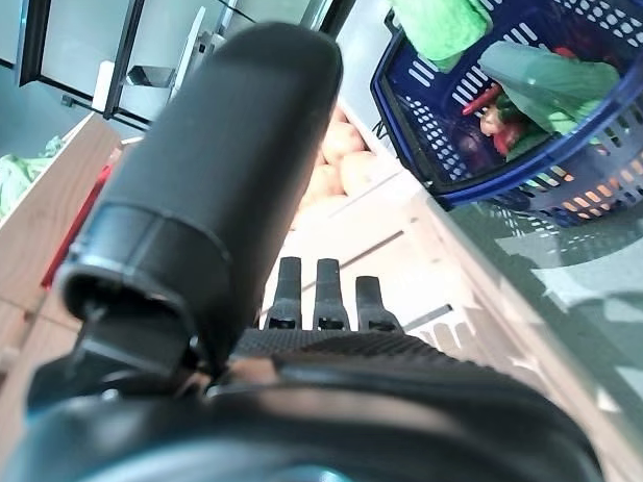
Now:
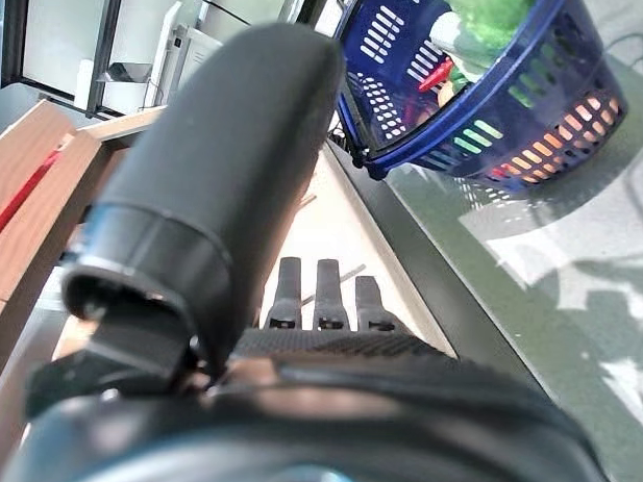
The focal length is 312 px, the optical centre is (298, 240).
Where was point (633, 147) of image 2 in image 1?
out of view
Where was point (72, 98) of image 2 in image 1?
[90, 99]
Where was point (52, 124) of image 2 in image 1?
[102, 139]
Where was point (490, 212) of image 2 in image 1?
[533, 241]
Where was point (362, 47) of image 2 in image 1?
[410, 70]
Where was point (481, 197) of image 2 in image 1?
[523, 225]
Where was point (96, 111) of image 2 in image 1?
[113, 113]
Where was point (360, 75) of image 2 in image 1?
[408, 98]
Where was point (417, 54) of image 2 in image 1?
[463, 79]
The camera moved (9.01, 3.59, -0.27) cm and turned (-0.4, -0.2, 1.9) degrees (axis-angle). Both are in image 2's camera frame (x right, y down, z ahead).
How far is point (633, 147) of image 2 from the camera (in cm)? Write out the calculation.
Match in image 1: out of view, so can't triangulate
Estimated depth ≈ 46.0 cm
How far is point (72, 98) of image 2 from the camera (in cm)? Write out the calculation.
Match in image 1: (90, 99)
Lens distortion: small
Without the rotation = (90, 99) rotated by (0.4, 0.2, -1.9) degrees = (86, 104)
Shift in x = 86 - 72 = 14 px
Pixels from centre = 86 - 298 = -212 px
Depth = (focal length * move right - pixels from centre * move ahead) / shift = (312 * 9.01 - (-212) * (-0.27)) / 14 = (2811.12 - 57.24) / 14 = 2753.88 / 14 = 196.7 cm
